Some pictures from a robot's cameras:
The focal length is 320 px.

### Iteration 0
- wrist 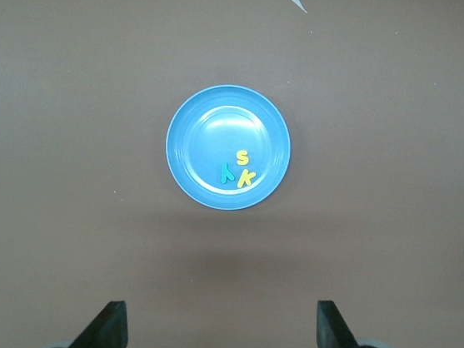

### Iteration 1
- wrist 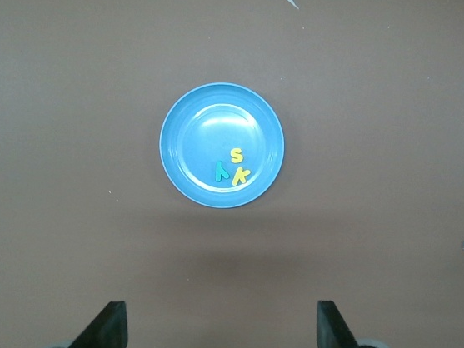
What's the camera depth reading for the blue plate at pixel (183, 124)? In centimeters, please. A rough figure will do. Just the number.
53

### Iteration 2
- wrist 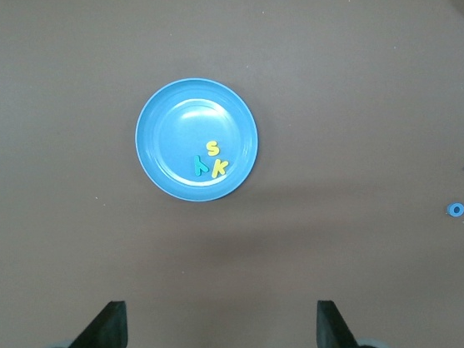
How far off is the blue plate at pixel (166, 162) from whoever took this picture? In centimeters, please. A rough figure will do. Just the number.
55
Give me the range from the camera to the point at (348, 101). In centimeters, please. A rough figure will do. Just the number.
52
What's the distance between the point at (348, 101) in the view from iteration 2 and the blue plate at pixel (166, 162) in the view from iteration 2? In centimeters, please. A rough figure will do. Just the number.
32
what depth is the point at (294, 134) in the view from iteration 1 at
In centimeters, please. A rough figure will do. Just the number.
53
